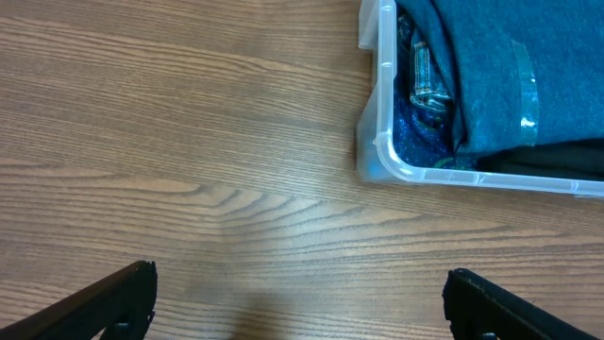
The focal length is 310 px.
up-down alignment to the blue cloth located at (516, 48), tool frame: up by 2 inches
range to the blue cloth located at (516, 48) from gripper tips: 11 inches
